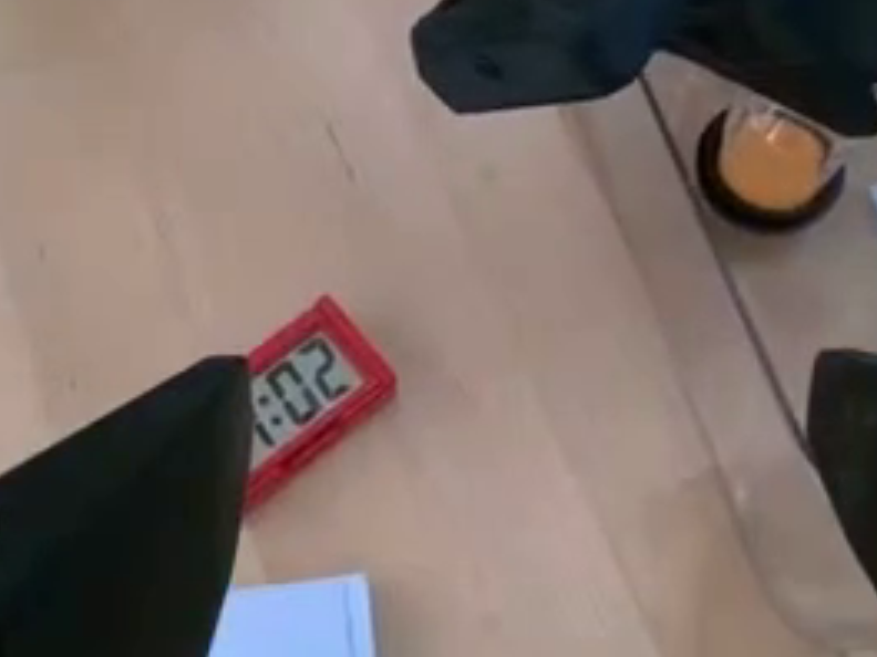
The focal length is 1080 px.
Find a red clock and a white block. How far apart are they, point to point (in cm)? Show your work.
Red clock: pixel (300, 393), depth ≈ 31.5 cm
White block: pixel (274, 648), depth ≈ 28.0 cm
Difference across the image ≈ 6.1 cm
Depth difference = 31.5 - 28.0 = 3.5 cm
Straight-line distance = sqrt(difference across the image^2 + depth difference^2) = sqrt(6.1^2 + 3.5^2) = 7.0 cm
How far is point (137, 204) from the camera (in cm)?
35.3
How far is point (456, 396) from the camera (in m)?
0.327
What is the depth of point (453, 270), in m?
0.345
